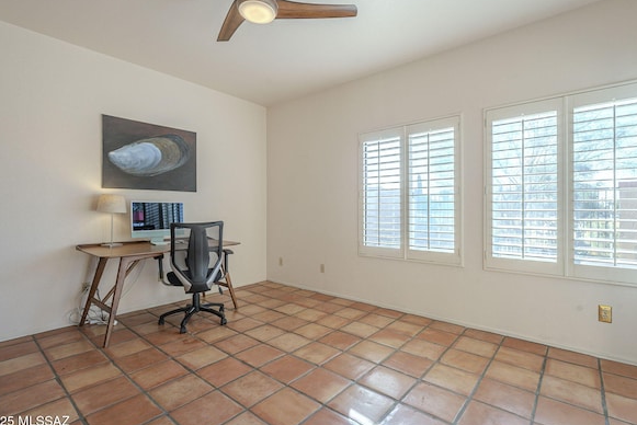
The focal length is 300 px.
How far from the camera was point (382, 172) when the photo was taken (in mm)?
3507

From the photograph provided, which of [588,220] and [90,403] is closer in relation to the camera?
[90,403]

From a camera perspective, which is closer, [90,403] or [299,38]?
[90,403]

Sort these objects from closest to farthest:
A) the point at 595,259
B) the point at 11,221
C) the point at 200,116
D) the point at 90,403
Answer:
the point at 90,403, the point at 595,259, the point at 11,221, the point at 200,116

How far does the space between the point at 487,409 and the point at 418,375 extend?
459 millimetres

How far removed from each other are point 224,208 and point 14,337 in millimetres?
2345

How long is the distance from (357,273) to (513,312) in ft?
5.43

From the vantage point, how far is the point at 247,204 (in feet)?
15.0

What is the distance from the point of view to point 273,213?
15.6 ft

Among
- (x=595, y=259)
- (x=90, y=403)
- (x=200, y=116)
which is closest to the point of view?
(x=90, y=403)

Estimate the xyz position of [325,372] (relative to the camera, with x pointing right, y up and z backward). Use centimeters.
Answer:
(5, -113, -217)

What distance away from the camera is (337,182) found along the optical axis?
3.95 metres

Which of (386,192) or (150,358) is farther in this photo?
(386,192)

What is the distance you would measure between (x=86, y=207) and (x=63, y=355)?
138 cm

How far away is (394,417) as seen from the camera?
171cm

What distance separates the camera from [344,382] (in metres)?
2.05

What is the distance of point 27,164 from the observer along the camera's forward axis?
9.12ft

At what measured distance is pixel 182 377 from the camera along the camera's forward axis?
6.97 feet

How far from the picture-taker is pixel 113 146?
10.7 feet

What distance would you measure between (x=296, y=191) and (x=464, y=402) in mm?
3214

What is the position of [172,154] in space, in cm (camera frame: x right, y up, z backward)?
(-175, 70, -369)

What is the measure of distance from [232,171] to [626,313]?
4325mm

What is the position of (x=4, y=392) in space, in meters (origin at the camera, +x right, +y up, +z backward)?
(-1.96, -1.13, -1.97)
